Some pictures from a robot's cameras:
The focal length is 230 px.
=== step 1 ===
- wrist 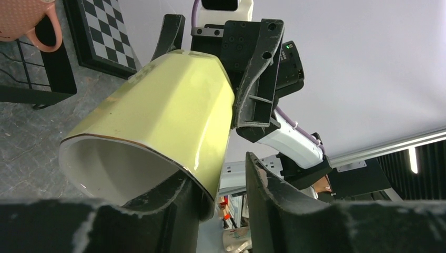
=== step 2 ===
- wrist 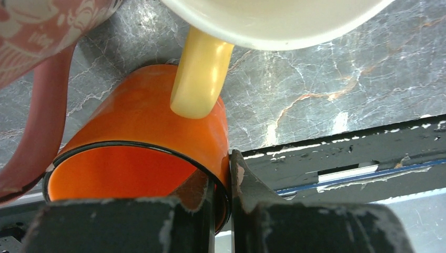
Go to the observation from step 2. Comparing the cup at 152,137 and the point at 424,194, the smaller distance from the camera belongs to the cup at 152,137.
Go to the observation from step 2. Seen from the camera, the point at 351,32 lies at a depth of 16.4cm.
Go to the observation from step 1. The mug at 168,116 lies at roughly 10.8cm from the camera.
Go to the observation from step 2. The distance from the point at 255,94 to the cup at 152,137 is 11.2cm.
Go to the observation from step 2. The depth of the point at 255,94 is 18.3cm.
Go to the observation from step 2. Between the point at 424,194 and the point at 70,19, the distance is 40.1cm.
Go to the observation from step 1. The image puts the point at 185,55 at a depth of 14.9cm.
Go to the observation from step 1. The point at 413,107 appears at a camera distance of 73.8cm.
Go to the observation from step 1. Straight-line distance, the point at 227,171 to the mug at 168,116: 47.9cm.
